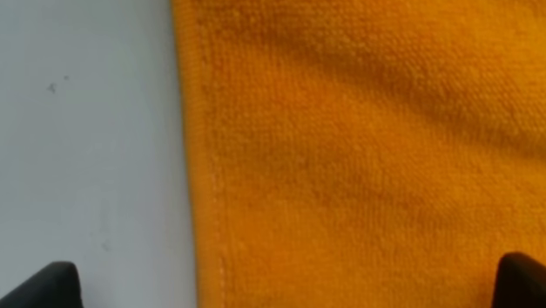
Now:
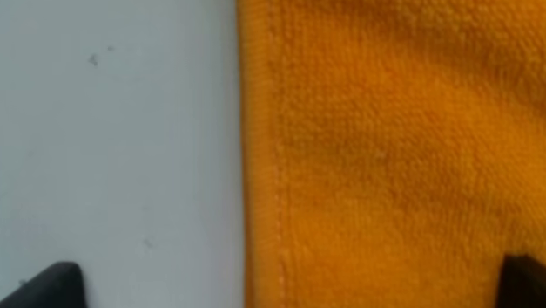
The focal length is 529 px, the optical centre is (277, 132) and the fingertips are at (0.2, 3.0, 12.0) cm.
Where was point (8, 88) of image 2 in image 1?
out of view
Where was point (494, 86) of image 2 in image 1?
[391, 100]
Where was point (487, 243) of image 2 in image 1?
[398, 234]
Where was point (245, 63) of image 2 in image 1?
[183, 87]
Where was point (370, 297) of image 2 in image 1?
[300, 284]
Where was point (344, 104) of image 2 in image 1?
[267, 118]
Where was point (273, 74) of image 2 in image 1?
[206, 96]
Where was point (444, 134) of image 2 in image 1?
[352, 141]
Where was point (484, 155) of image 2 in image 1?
[386, 157]
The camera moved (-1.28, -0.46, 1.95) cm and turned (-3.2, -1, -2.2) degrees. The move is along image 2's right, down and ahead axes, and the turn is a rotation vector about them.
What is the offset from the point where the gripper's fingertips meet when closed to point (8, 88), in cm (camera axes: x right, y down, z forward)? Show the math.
Same point in image 1: out of view, so can't triangulate
Depth by eye ≈ 10.9 cm
Right of the camera = (x - centre x) · depth / focal length = (8 - 277) · 10.9 / 529 = -5.5 cm
Down from the camera = (y - centre y) · depth / focal length = (88 - 132) · 10.9 / 529 = -0.9 cm
From the fingertips = (right, down, depth) - fingertips = (-5.5, -0.9, 10.9) - (0.2, 3.0, 12.0) = (-5.7, -3.9, -1.1) cm
Would the fingertips close on that exact spot? no
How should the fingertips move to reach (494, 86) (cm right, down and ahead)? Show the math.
Same point in image 1: (391, 100)
Lens distortion: small
Corrected for the turn = (391, 100) rotated by (3.2, 1, 2.2) degrees = (403, 75)
Shift in x = 403 - 494 = -91 px
Pixels from centre = 403 - 277 = 126 px
Depth = (focal length · move right - pixels from centre · move ahead) / shift = (529 · (-1.28) - 126 · 1.95) / (-91) = (-677.12 - 245.7) / (-91) = -922.82 / (-91) = 10.1 cm
Right of the camera = (x - centre x) · depth / focal length = (494 - 277) · 10.1 / 529 = 4.1 cm
Down from the camera = (y - centre y) · depth / focal length = (86 - 132) · 10.1 / 529 = -0.9 cm
From the fingertips = (right, down, depth) - fingertips = (4.1, -0.9, 10.1) - (0.2, 3.0, 12.0) = (3.9, -3.9, -1.9) cm
Would the fingertips close on that exact spot? no
